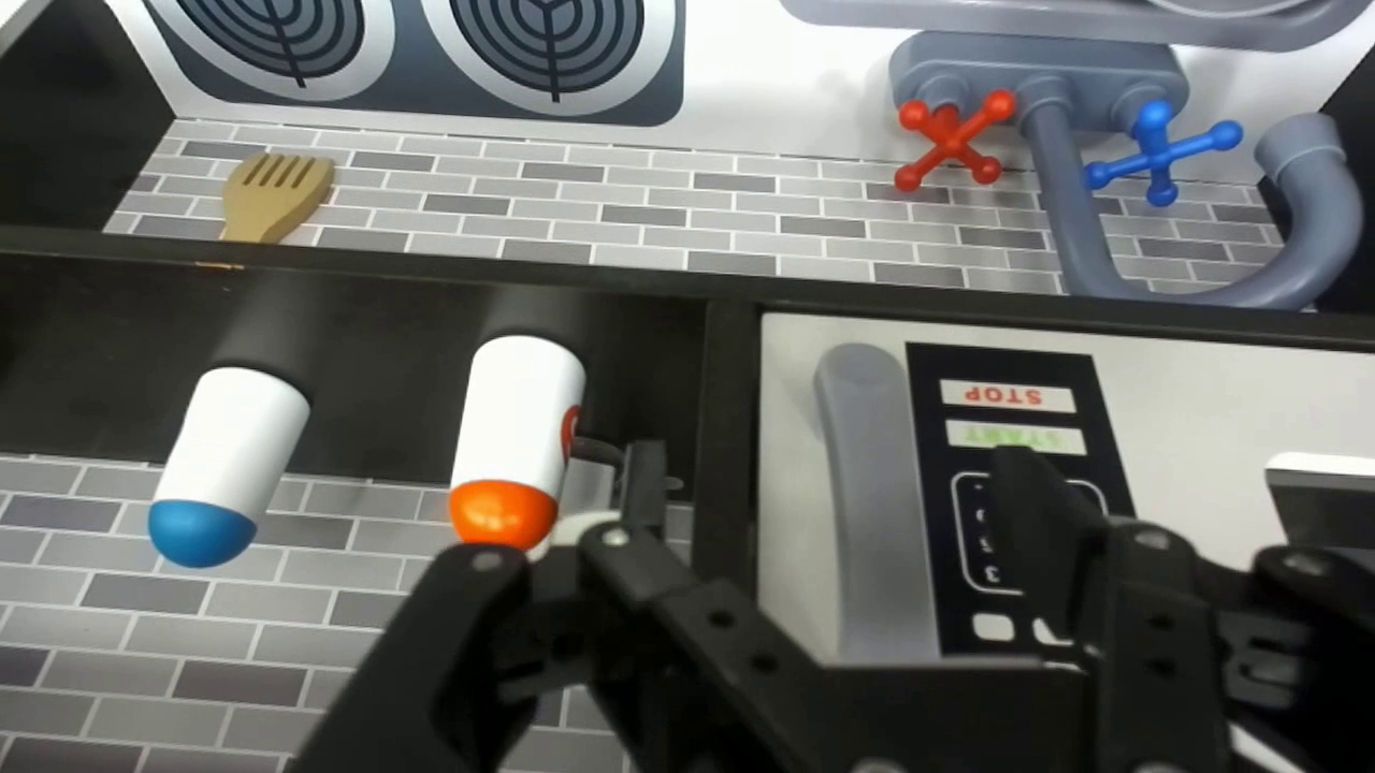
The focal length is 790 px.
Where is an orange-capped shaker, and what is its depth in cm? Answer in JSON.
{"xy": [516, 440], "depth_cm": 20.6}
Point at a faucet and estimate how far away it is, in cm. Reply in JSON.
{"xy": [1074, 204], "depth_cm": 31.3}
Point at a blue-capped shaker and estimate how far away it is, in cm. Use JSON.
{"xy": [227, 467], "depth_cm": 22.5}
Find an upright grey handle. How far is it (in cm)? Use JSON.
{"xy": [876, 515], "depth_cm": 15.9}
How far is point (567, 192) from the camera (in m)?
0.400
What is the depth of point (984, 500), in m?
0.178
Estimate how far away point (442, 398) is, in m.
0.249
